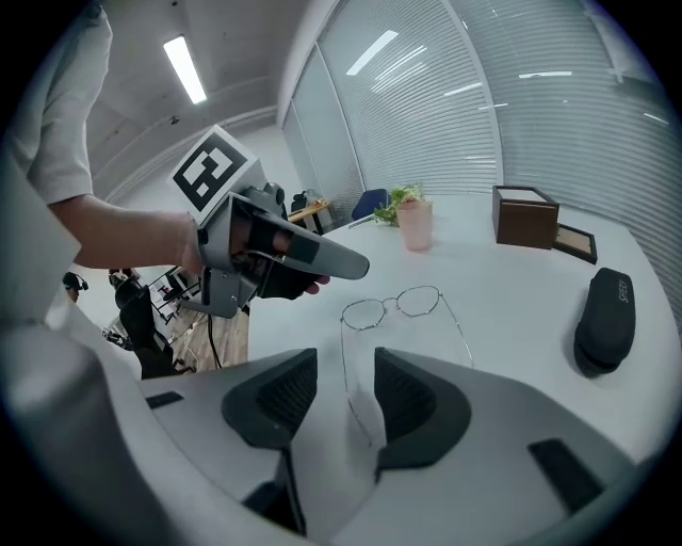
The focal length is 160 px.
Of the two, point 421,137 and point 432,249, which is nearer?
point 432,249

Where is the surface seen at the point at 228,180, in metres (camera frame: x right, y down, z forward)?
(-0.081, -0.063, 0.089)

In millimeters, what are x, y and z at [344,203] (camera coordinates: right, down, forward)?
(-14, -833, 1884)

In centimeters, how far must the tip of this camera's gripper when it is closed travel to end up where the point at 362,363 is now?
8.6

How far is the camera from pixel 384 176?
1.113 meters

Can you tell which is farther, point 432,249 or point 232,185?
point 432,249

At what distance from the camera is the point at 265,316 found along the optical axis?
0.302 m

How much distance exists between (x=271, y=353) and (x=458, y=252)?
1.273 feet

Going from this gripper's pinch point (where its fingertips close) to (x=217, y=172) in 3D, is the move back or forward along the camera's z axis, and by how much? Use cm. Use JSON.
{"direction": "back", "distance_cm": 2.0}

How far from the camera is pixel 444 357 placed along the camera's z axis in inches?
5.61

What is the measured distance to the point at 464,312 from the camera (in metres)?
0.178

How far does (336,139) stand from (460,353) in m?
1.850

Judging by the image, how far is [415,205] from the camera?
13.45 inches

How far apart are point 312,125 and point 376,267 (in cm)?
218.0

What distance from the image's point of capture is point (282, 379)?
6.5cm

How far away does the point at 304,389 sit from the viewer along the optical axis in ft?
0.269

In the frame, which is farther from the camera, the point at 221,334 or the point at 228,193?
the point at 221,334

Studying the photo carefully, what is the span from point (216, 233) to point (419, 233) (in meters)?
0.332

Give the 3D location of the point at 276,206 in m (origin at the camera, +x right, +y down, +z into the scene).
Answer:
(-0.075, -0.070, 0.160)

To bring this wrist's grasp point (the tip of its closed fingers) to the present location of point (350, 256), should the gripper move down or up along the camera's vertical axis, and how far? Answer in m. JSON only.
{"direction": "up", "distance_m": 0.067}

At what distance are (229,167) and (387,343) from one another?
0.228 meters

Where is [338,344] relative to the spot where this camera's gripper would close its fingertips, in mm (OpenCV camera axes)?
(-3, 44, 95)

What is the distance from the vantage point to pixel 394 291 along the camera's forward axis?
0.257 meters

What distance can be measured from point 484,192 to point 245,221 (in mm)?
923

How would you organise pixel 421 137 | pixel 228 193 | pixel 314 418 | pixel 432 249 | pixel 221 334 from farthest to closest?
pixel 221 334 > pixel 421 137 > pixel 432 249 > pixel 314 418 > pixel 228 193

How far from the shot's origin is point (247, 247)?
125 mm

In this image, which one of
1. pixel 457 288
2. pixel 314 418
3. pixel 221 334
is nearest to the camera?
pixel 314 418
